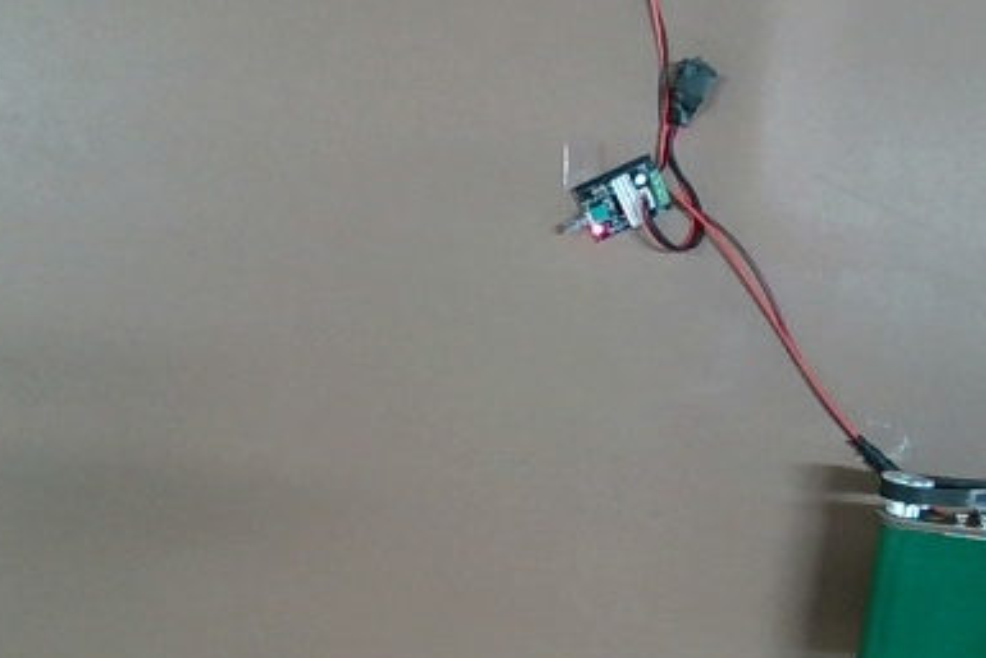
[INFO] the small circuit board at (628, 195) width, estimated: 4 cm
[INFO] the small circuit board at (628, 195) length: 6 cm
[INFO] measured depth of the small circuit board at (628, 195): 58 cm
